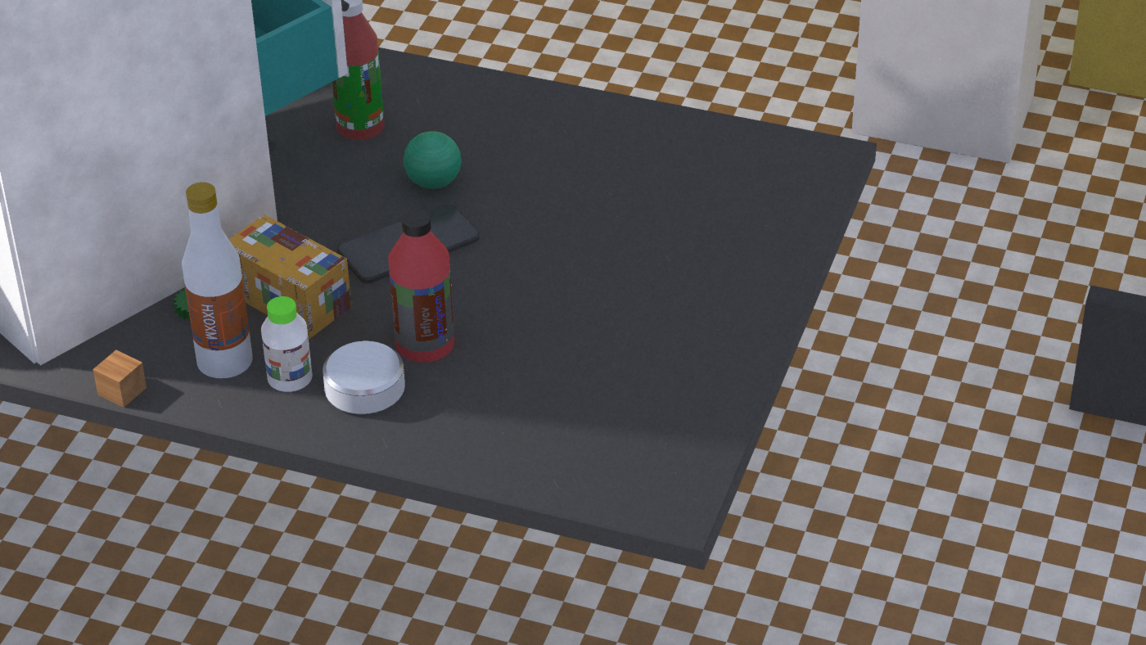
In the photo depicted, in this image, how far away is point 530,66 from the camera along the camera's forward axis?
4.409 m

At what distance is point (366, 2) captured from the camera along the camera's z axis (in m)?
4.565

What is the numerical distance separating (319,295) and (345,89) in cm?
34.3

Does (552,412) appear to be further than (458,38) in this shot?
No

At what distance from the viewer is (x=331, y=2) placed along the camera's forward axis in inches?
109.51

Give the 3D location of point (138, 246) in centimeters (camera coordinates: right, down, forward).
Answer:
(-47.0, -8.2, 273.2)

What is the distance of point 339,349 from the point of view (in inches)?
105.42

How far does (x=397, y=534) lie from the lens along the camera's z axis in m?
3.565

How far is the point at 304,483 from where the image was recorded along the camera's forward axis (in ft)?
11.960

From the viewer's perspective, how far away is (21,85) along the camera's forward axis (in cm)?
250.8

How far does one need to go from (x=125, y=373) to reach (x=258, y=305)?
0.189m

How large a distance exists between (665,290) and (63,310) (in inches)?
25.75

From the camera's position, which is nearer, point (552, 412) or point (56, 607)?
point (552, 412)

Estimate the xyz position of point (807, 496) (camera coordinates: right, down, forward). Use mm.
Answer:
(335, 249, 3610)

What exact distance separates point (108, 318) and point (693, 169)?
701mm

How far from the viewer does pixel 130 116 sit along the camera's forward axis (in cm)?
262.9

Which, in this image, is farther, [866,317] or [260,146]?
[866,317]

